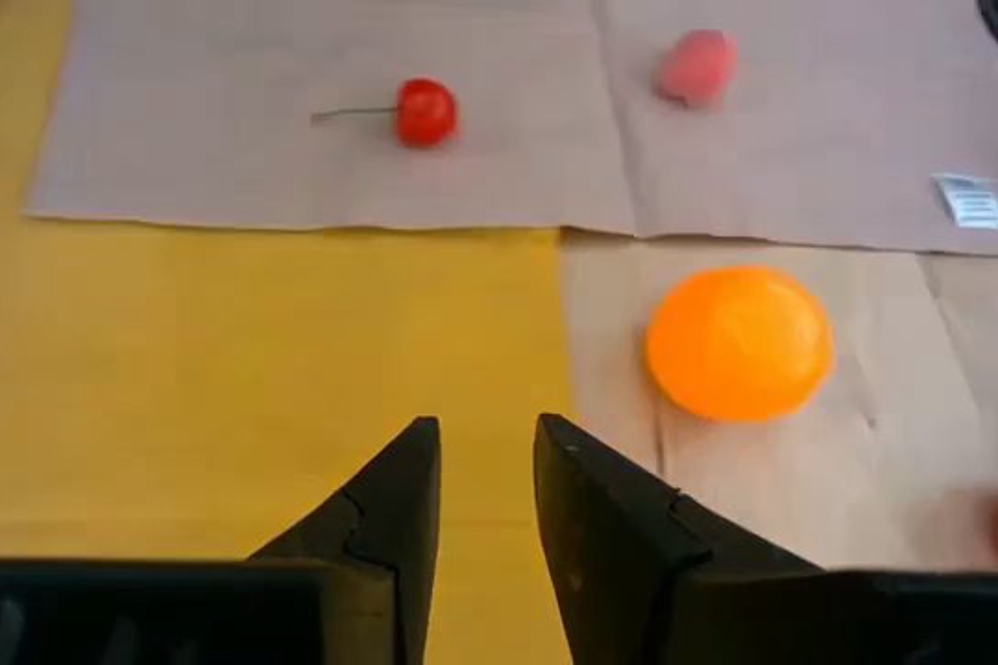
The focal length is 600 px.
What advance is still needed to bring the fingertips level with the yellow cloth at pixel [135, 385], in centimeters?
around 7.4cm

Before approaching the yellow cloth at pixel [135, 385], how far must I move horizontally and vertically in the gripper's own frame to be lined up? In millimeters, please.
99mm to the left, 22mm down

